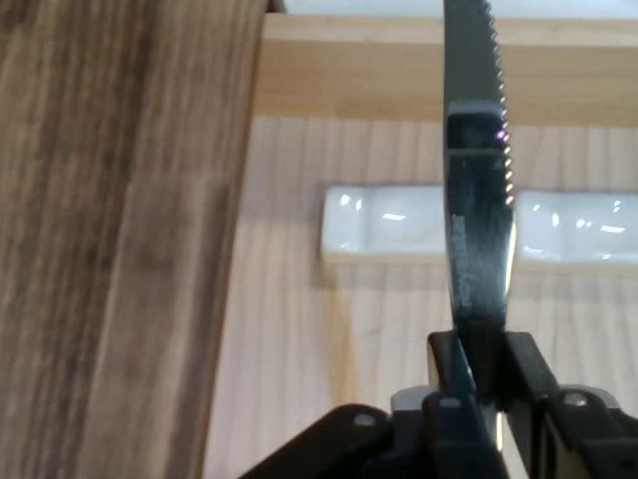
The z-distance from the camera to the spot at [124, 109] is 37.6 cm.
The distance from the camera to the spot at [482, 193] is 16.3 cm.
The 3D distance between the spot at [5, 386] and the spot at [215, 457] comes to 13.0 cm.
